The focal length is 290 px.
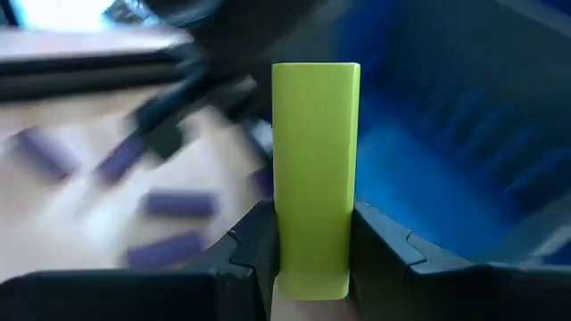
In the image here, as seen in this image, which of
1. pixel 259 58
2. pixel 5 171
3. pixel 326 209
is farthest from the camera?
pixel 5 171

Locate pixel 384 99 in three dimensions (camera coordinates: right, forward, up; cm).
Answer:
(14.7, 43.5, 9.4)

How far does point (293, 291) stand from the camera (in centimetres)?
9.7

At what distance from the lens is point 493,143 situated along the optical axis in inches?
13.40

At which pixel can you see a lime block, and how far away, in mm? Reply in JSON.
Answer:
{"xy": [314, 169], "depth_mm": 88}

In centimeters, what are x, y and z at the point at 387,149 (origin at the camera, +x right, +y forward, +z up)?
(13.6, 38.9, 1.6)

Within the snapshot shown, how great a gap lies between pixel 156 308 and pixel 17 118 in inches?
15.34

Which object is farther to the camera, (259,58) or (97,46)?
(97,46)

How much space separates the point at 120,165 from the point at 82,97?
0.391 ft

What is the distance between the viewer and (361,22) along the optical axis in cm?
36.2

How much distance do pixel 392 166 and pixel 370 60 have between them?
0.158 meters

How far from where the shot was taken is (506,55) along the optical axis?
29.8 cm

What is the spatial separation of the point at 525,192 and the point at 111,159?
1.503ft

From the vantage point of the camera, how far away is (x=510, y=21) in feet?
0.940

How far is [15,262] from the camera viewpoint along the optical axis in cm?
23.2

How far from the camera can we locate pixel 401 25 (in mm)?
383

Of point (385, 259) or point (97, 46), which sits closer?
point (385, 259)

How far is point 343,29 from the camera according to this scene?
356 mm
